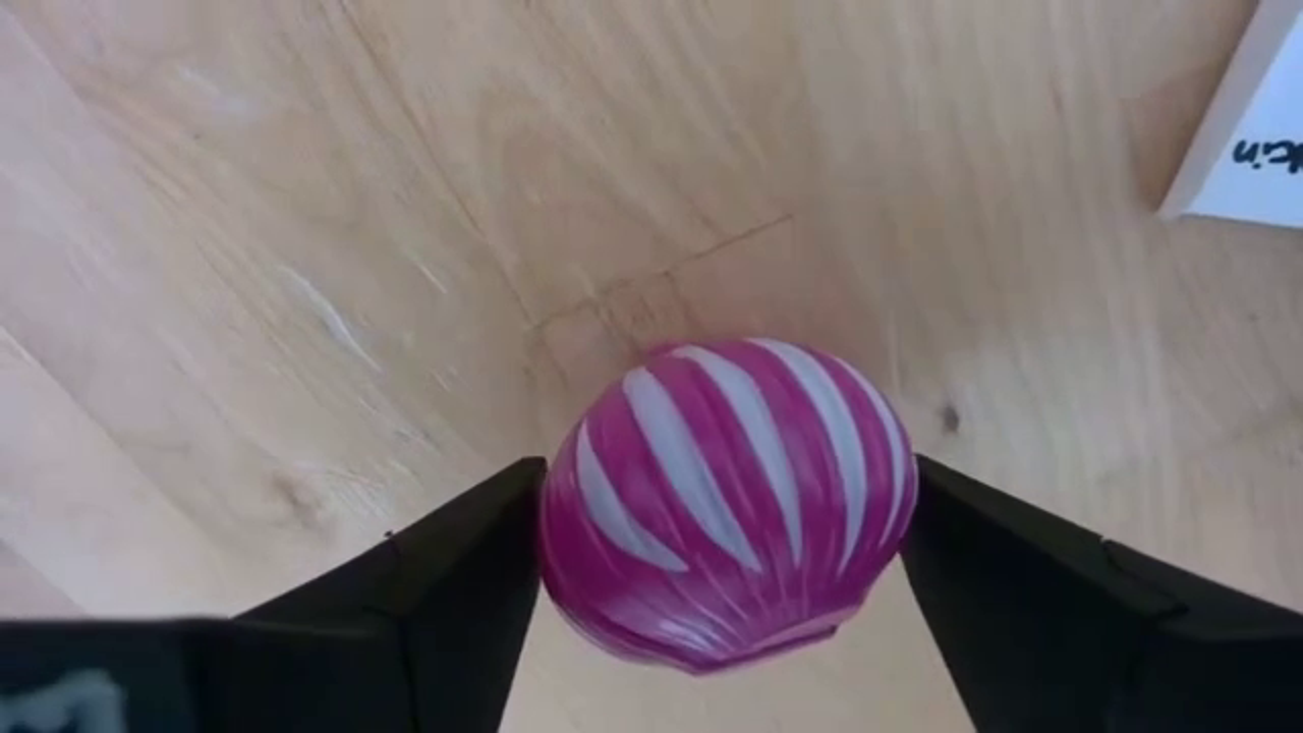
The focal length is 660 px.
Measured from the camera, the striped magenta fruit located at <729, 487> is 3 inches away.
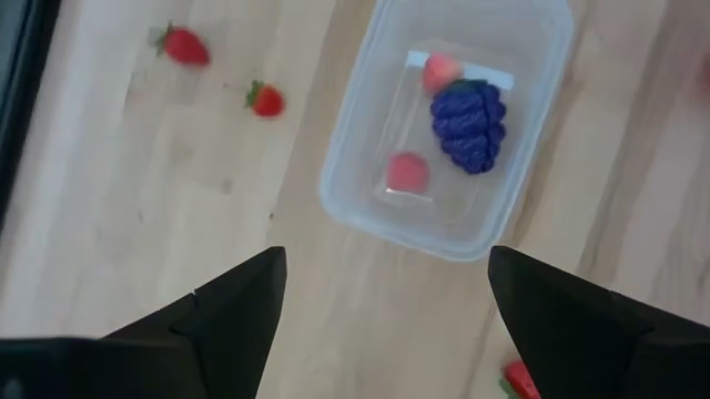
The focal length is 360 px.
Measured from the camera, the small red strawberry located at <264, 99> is 12 inches away.
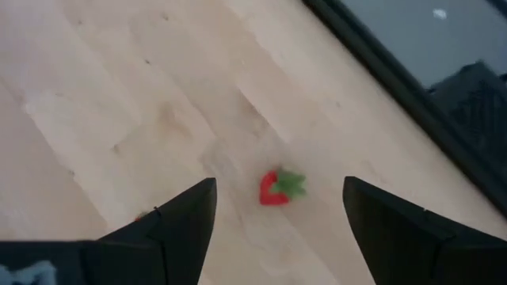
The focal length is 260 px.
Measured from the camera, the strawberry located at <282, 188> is 10 inches away.
